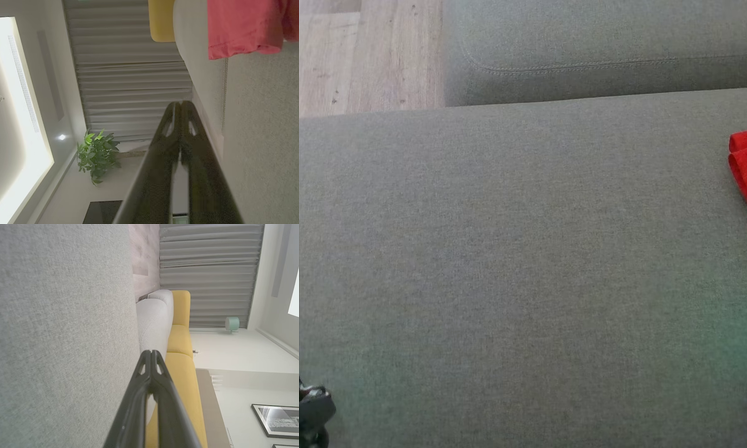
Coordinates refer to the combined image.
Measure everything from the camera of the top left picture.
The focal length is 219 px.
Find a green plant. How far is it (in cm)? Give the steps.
Position in the image: (96, 155)
Endpoints: (78, 158), (116, 156)
Apparent size = sqrt((116 - 78)^2 + (158 - 156)^2) = 38 px
Physical size: about 58.9 cm
Distance = focal length * physical size / apparent size = 219 * 58.9 / 38 = 339.4 cm
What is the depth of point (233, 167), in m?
0.355
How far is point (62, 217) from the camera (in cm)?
284.8
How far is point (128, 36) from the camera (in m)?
3.657
